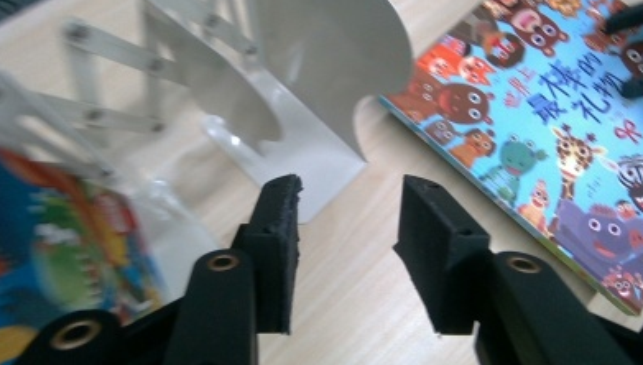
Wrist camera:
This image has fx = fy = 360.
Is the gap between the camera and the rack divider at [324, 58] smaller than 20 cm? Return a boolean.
False
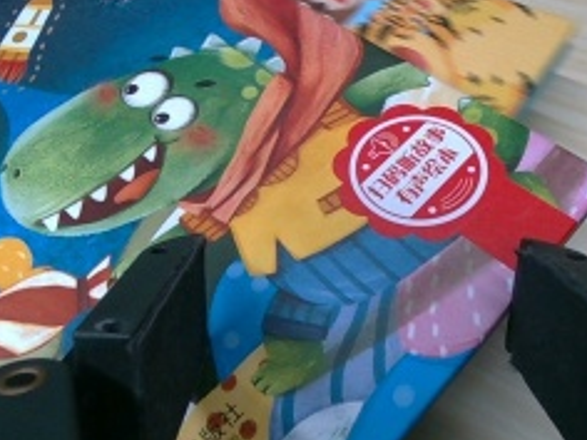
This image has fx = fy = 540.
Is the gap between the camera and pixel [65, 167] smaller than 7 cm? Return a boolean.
False
